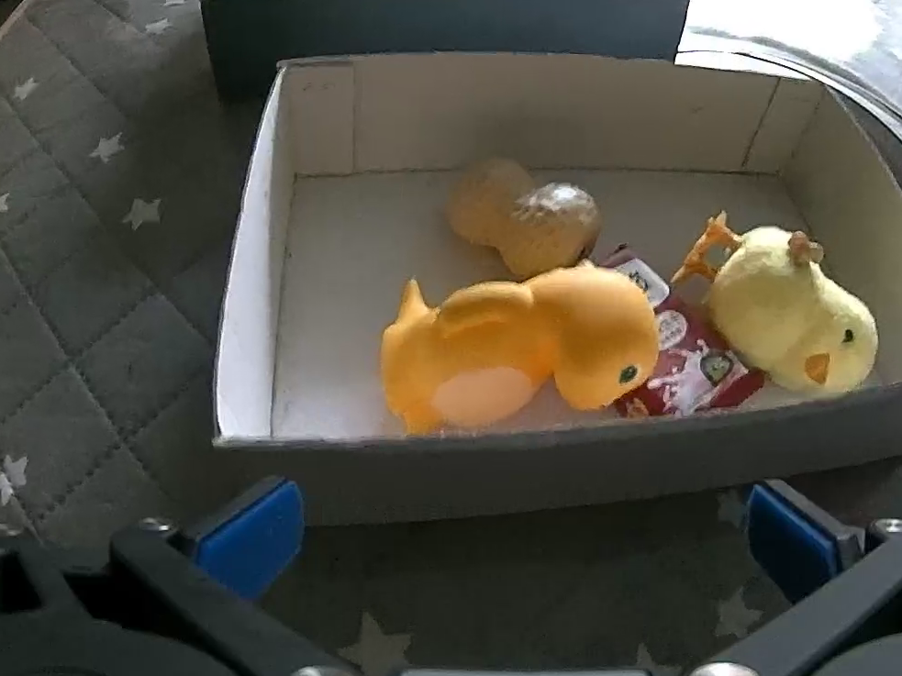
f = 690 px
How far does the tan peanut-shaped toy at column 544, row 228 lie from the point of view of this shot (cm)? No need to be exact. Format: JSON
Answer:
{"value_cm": 27}
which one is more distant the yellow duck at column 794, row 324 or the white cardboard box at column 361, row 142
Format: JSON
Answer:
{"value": "white cardboard box"}
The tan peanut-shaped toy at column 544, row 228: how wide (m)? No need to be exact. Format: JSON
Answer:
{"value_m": 0.04}
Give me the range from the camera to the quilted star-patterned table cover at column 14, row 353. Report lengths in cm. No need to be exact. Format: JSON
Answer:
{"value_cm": 25}
